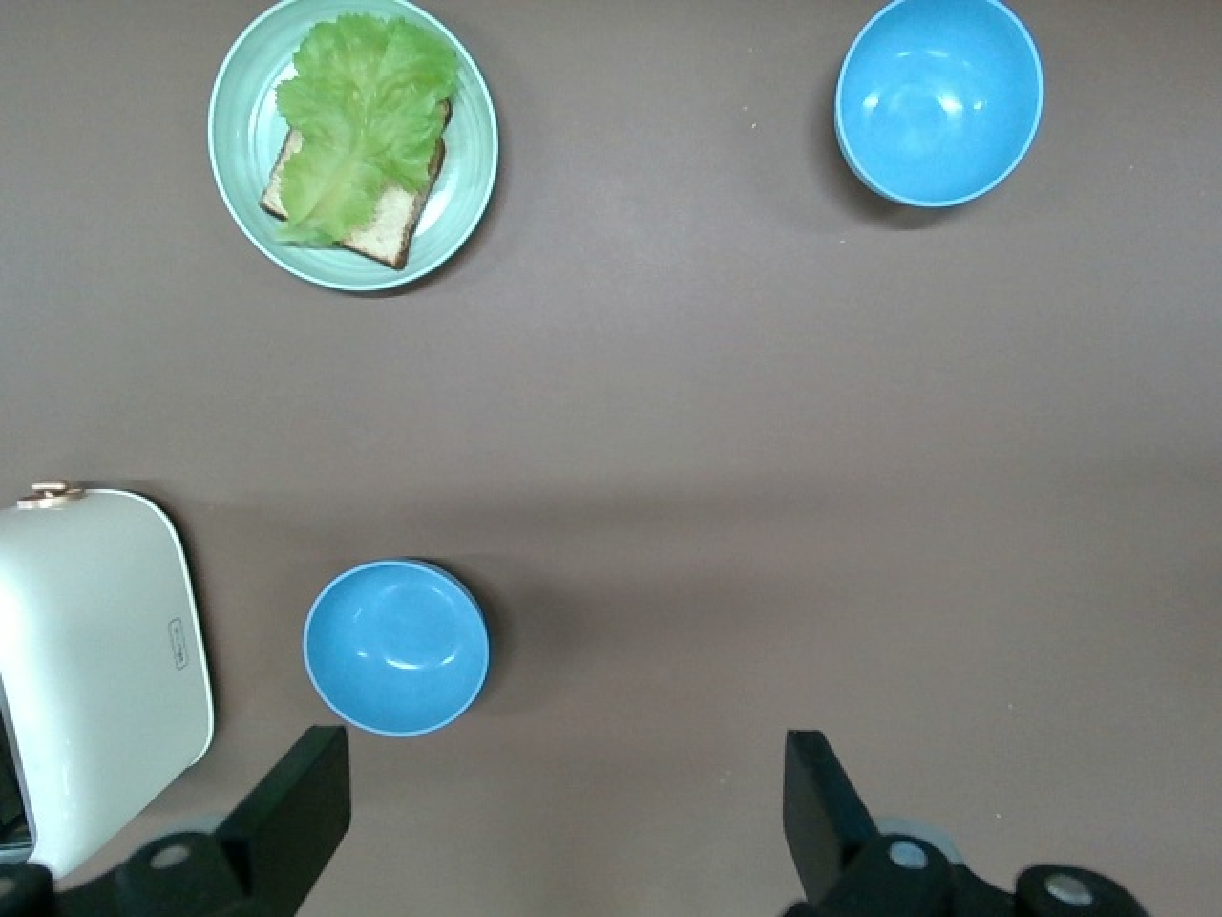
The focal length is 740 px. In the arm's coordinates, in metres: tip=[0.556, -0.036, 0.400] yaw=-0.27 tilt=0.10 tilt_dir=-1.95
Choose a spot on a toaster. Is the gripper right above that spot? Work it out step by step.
Toaster: at (104, 667)
Where the gripper would land: (609, 448)
Offset right in the image ≈ -0.326 m
Offset up in the image ≈ -0.117 m
Image right, in the arm's axes = (cos(yaw), sin(yaw)) = (cos(-0.27), sin(-0.27)) = (0.964, -0.267)
Image up, in the arm's axes = (-sin(yaw), cos(yaw)) = (0.267, 0.964)
Move = offset right * image right + offset up * image up = -0.326 * (0.964, -0.267) + (-0.117) * (0.267, 0.964) = (-0.346, -0.026) m
Target = tip + move = (0.556, -0.036) + (-0.346, -0.026) = (0.210, -0.062) m
Distance to move = sqrt((-0.346)^2 + (-0.026)^2) = 0.347 m
Lined up (within 0.02 m)? 0.347 >= 0.02, so no
